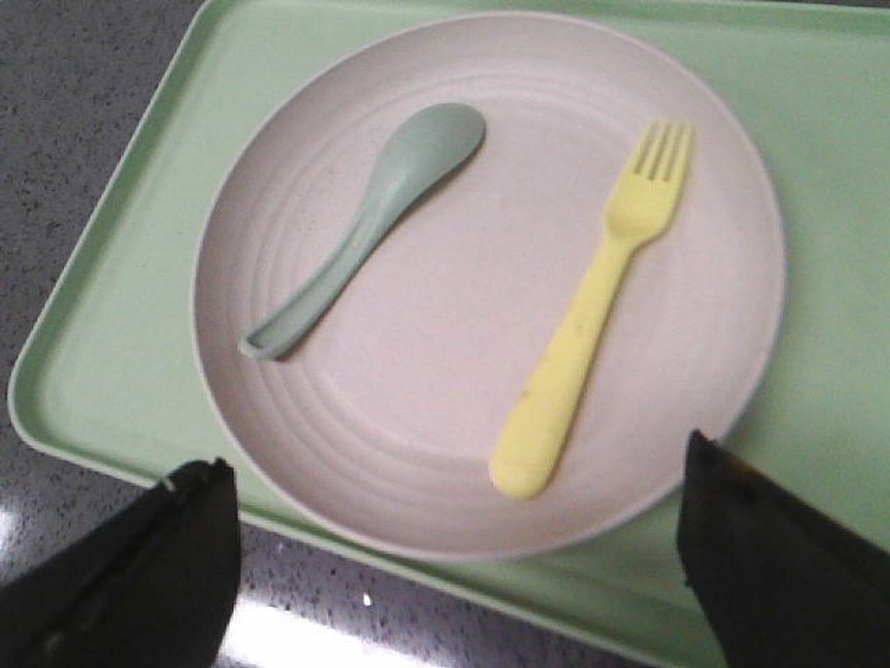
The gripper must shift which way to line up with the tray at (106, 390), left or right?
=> left
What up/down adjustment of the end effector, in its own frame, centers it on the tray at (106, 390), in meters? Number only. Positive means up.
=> -0.064
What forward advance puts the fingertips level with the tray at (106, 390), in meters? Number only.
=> 0.171
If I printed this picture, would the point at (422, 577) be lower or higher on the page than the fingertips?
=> lower
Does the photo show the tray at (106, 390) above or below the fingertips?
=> above
